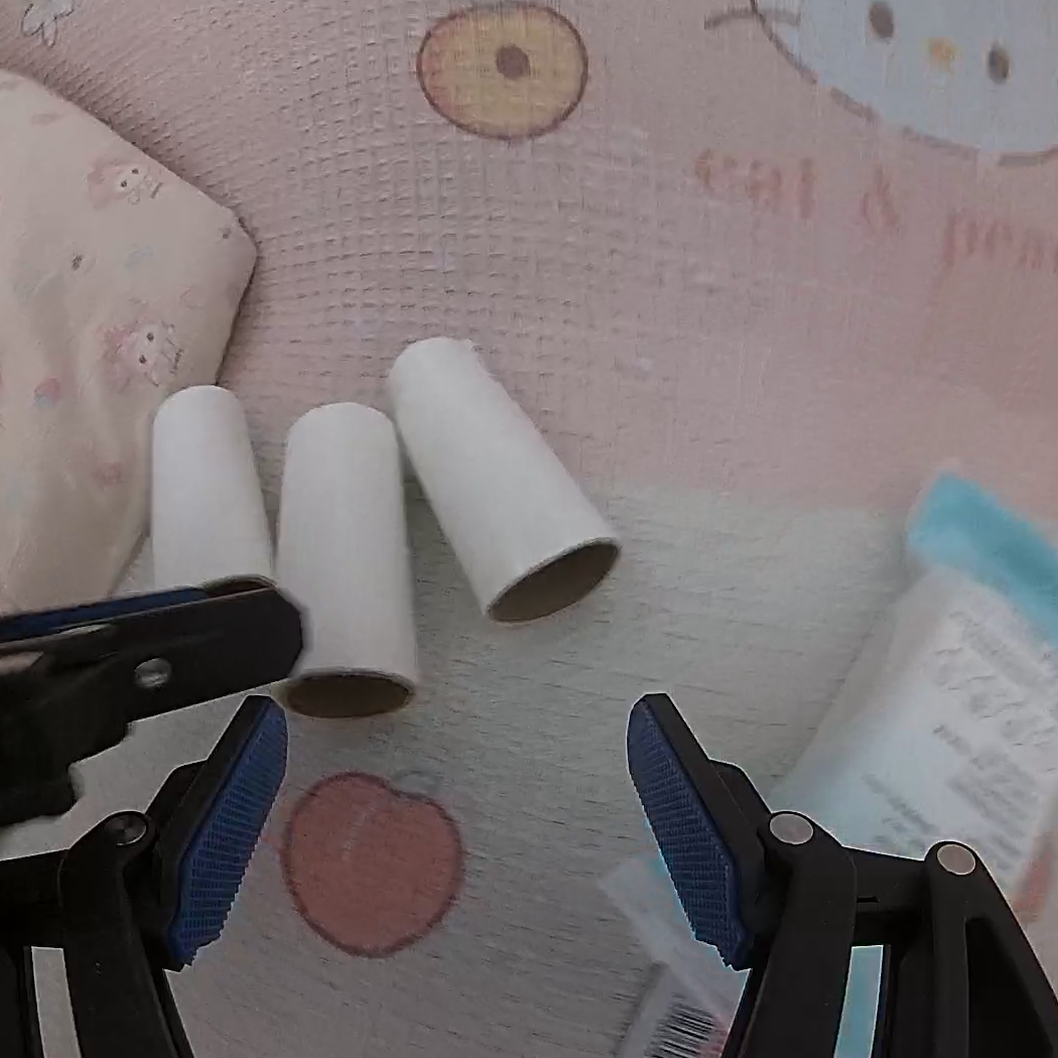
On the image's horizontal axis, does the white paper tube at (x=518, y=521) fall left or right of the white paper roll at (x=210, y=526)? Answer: right
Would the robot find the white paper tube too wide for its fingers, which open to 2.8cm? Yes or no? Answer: yes
